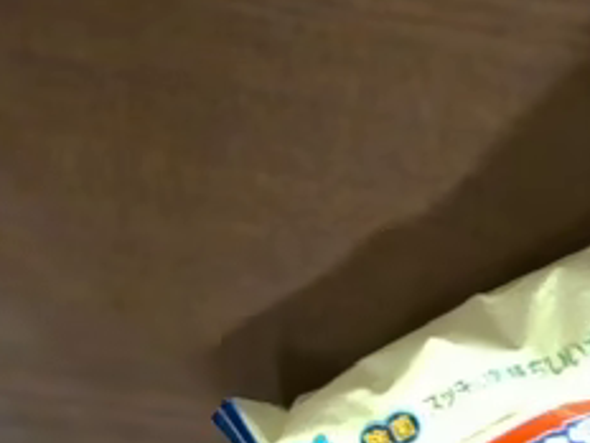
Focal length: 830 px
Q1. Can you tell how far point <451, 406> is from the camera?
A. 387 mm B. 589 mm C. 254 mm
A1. C

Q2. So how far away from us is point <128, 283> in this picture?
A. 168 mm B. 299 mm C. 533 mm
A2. B

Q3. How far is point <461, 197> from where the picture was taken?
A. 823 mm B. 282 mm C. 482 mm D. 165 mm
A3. B

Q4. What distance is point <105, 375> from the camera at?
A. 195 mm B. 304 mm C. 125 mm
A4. B

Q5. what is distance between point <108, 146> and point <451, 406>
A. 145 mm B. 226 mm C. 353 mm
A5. A

